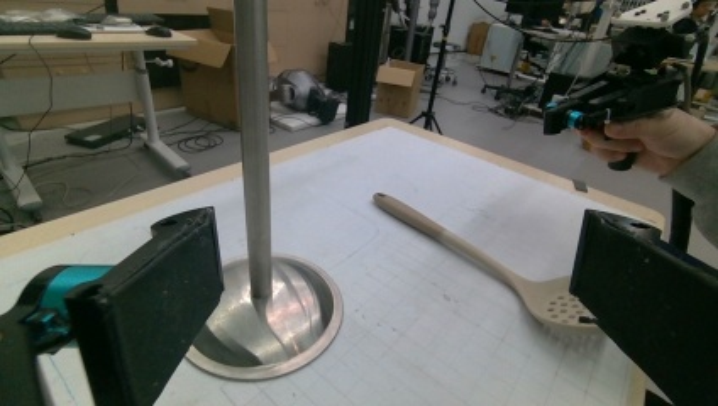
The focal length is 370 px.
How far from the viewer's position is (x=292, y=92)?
8.497 feet

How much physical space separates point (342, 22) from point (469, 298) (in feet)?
11.535

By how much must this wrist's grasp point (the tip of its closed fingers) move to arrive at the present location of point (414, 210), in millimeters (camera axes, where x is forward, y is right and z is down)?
(373, 63, 3)

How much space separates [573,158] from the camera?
261.9cm

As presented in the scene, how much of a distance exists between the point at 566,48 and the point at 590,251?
4006mm

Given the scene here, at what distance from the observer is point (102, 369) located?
53 millimetres

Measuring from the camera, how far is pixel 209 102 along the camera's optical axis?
7.585 feet

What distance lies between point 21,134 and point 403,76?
7.686ft

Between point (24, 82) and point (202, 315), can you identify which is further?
point (24, 82)

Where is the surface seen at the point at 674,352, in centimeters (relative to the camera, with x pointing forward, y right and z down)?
(6.3, 5.4, 2.6)

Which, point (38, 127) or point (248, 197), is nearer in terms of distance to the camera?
point (248, 197)

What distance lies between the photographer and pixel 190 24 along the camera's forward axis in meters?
2.350

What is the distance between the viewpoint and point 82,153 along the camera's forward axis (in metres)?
1.853

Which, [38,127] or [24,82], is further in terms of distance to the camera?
[38,127]

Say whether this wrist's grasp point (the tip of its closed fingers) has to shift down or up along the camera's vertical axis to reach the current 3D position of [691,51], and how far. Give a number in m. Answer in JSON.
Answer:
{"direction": "up", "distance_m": 0.153}

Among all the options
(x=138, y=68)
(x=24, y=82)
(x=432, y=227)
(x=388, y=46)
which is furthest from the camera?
(x=388, y=46)

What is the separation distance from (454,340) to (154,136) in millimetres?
2020

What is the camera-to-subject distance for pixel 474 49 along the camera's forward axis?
189.29 inches

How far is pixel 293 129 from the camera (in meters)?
2.380

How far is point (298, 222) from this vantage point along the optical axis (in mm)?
461

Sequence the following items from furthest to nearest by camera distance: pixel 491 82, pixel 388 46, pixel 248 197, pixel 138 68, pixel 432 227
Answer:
1. pixel 491 82
2. pixel 388 46
3. pixel 138 68
4. pixel 432 227
5. pixel 248 197

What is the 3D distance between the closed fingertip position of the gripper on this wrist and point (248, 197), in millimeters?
182

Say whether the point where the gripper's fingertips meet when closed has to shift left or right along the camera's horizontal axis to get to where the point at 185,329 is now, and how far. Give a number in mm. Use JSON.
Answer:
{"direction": "left", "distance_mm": 43}

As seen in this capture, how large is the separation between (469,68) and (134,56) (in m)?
4.057

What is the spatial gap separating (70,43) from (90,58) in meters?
0.717

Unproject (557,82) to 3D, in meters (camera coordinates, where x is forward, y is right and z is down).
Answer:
(3.262, 1.774, -1.082)

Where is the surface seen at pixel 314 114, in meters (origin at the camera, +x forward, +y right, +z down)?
(2.607, -0.320, -0.631)
